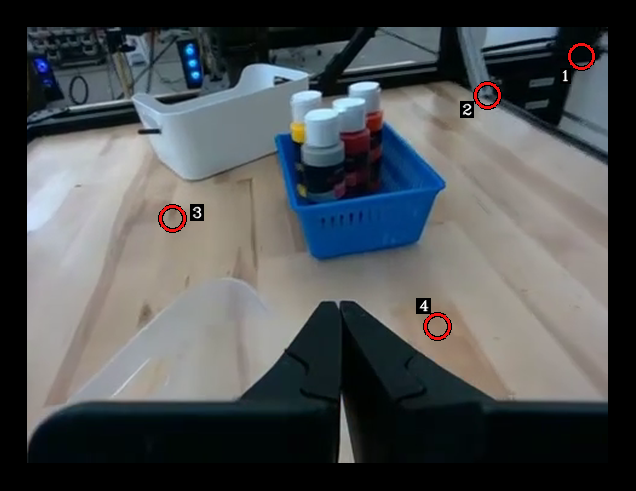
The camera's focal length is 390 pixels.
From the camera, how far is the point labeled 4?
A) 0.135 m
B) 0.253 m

B) 0.253 m

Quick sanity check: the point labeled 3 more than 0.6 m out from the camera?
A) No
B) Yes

A) No

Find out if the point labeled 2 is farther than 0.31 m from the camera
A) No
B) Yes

B) Yes

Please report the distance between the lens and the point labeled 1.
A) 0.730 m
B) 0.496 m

A) 0.730 m

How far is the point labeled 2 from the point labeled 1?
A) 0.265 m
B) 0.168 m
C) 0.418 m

A) 0.265 m

